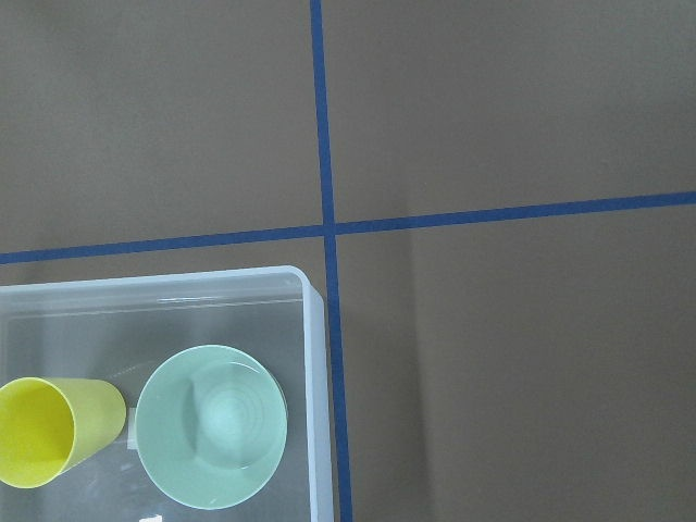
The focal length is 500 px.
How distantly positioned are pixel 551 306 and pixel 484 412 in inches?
3.96

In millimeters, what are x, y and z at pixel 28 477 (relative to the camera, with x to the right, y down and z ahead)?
(-237, 160, 373)

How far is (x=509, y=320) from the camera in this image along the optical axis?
1.336 feet

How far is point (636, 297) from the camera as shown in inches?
15.58

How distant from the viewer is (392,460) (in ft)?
1.336

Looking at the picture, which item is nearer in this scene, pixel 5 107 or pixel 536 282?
pixel 536 282

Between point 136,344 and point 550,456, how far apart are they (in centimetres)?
35.8

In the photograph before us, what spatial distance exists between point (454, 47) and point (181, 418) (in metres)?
0.397

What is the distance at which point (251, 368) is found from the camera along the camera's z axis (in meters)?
0.426

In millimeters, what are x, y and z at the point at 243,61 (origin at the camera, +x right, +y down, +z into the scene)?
(-97, -186, 465)

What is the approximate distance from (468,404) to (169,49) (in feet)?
1.373

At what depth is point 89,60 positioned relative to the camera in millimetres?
488

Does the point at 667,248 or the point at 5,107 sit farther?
the point at 5,107

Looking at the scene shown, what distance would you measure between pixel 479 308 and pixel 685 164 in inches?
7.88

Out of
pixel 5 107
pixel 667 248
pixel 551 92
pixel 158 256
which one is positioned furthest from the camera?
pixel 5 107

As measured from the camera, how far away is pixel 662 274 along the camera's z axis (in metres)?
0.395

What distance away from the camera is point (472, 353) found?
1.339 feet

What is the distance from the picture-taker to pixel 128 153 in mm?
470

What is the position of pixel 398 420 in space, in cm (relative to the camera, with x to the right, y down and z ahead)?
(4.1, 12.8, 41.0)

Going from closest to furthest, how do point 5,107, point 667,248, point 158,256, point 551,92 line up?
point 667,248
point 551,92
point 158,256
point 5,107

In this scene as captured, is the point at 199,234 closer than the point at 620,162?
No

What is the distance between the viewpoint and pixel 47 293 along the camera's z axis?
1.221ft

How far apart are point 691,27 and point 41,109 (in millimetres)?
588
